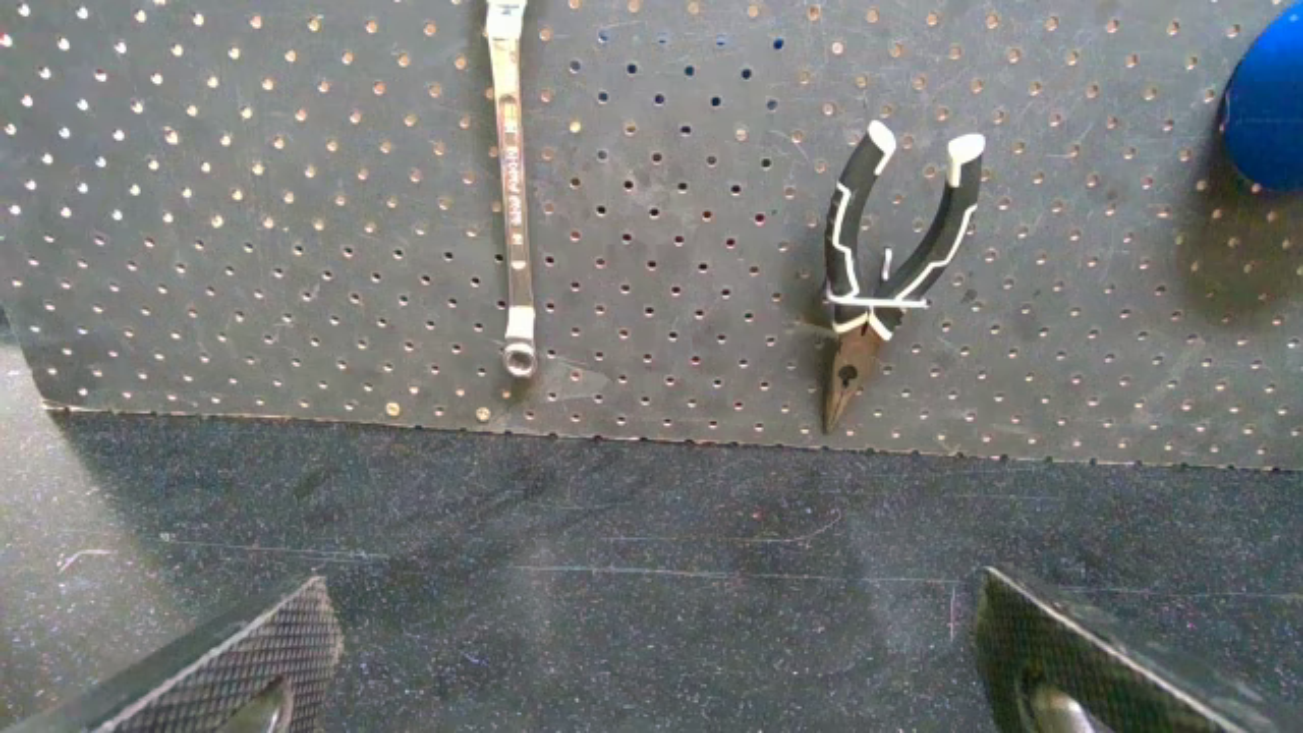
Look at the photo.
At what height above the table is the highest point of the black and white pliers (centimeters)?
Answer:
Its top is 17.6 cm up.
